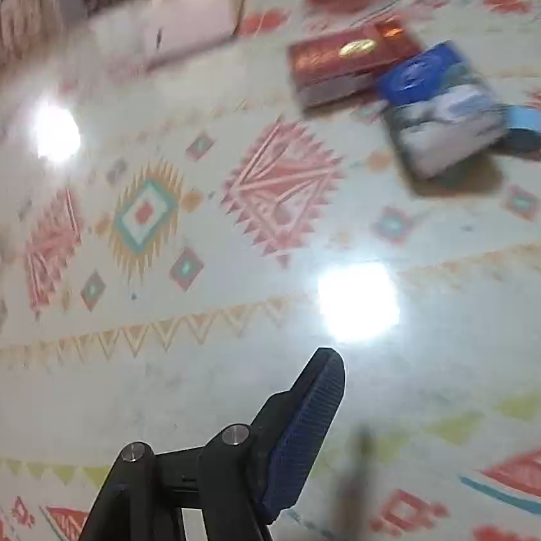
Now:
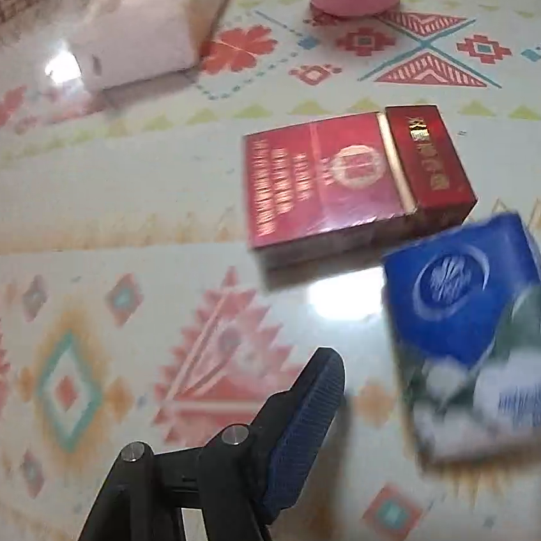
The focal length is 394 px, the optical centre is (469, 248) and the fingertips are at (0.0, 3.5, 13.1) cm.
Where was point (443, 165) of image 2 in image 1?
[410, 42]
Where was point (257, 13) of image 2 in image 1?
[269, 2]
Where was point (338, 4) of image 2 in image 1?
out of view
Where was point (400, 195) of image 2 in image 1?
[386, 55]
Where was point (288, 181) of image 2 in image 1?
[318, 56]
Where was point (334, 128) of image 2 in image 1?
[340, 36]
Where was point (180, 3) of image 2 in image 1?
out of view
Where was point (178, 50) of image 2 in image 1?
[223, 22]
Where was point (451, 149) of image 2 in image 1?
[414, 35]
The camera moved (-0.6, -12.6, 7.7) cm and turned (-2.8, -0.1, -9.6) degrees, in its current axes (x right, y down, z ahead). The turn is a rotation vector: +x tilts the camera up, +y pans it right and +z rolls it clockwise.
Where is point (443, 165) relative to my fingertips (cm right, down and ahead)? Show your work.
In image 1: (410, 42)
Lens distortion: too large to triangulate
Depth ≈ 16.0 cm
Right of the camera = (x − centre x) × depth ÷ focal length = (443 − 469) × 16.0 ÷ 394 = -1.1 cm
Down from the camera = (y − centre y) × depth ÷ focal length = (165 − 248) × 16.0 ÷ 394 = -3.4 cm
Offset = (right, down, depth) − fingertips = (-1.1, -3.4, 16.0) − (0.0, 3.5, 13.1) = (-1.1, -6.9, 2.9) cm
Would the fingertips close on that exact spot? no
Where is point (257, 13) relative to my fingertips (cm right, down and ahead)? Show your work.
In image 1: (269, 2)
Lens distortion: too large to triangulate
Depth ≈ 21.4 cm
Right of the camera ≈ -15.2 cm
Down from the camera ≈ -16.9 cm
Offset = (right, down, depth) − fingertips = (-15.2, -16.9, 21.4) − (0.0, 3.5, 13.1) = (-15.2, -20.4, 8.3) cm
Would the fingertips close on that exact spot? no
